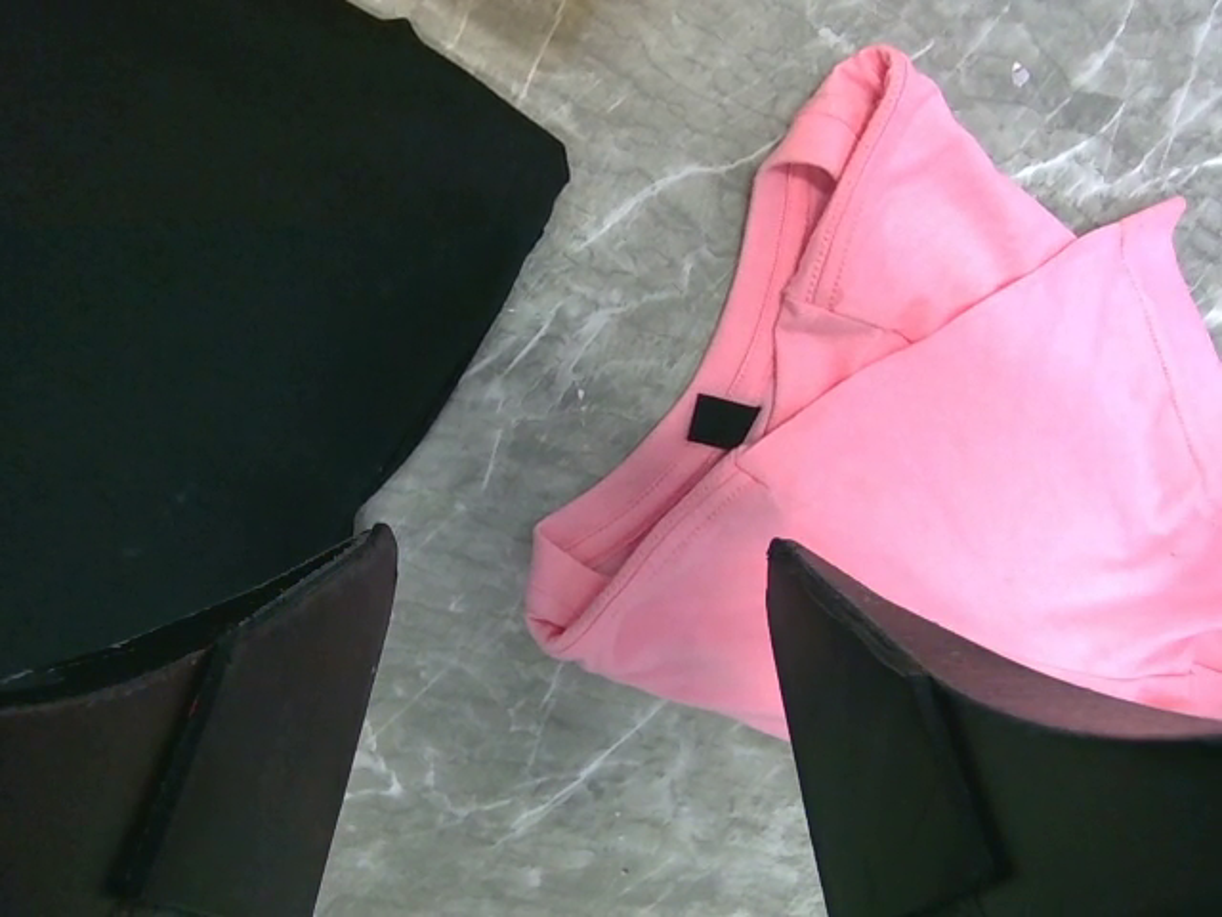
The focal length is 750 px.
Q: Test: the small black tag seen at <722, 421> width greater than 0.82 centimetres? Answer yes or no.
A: Yes
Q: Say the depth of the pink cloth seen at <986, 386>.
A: 25.7 centimetres
